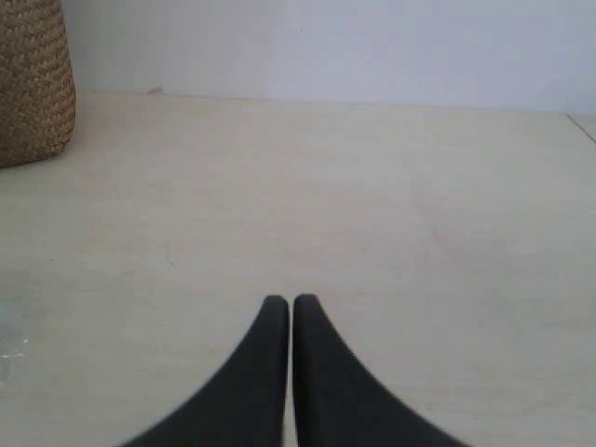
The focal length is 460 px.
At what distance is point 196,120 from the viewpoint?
61.1 cm

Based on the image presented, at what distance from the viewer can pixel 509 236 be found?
0.436m

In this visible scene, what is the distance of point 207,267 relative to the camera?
0.385 metres

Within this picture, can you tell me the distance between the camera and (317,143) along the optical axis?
1.881 ft

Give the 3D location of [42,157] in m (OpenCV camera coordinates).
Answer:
(-0.279, -0.051, 0.508)

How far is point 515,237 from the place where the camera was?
43.5 cm

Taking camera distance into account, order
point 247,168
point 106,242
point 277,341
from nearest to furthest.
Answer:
point 277,341
point 106,242
point 247,168

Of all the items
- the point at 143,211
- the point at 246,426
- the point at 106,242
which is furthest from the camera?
the point at 143,211

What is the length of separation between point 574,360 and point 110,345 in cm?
32.3

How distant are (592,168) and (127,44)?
614 mm

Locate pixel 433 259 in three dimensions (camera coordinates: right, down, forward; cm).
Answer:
(12.0, 4.9, 40.5)

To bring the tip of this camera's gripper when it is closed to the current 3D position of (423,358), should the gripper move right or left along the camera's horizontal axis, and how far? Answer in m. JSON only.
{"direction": "right", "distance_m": 0.088}

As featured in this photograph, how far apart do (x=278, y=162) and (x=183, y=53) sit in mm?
237

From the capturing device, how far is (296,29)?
61.6 cm

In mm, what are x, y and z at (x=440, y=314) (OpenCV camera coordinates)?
(110, 85, 355)

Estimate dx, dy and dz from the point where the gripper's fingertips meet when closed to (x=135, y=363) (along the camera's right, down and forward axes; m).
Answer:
(-0.107, 0.075, 0.189)

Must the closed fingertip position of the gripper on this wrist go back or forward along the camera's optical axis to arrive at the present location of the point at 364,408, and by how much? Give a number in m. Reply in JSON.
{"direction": "back", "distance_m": 0.051}

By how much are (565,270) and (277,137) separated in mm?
345

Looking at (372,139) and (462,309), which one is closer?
(462,309)

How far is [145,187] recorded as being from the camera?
47.9cm

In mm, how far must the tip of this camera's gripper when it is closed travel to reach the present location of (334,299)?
247

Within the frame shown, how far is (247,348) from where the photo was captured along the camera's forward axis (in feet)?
0.289

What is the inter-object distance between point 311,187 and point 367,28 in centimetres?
25.9

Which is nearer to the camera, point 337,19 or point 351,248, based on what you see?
point 351,248

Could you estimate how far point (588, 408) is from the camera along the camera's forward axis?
0.296 m

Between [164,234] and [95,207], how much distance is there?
3.29 inches

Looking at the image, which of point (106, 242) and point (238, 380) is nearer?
point (238, 380)
